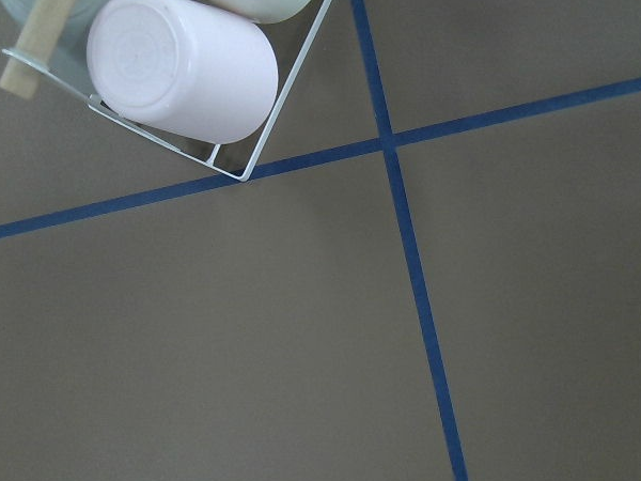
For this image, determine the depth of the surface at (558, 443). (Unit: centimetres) 36.2 centimetres
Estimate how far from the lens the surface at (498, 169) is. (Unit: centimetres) 36.8 centimetres
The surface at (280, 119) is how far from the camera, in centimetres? 38.0 centimetres
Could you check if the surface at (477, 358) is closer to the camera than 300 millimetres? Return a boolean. false
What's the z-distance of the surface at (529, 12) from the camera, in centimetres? 36.7 centimetres
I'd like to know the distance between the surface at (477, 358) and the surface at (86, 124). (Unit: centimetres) 35.1 centimetres
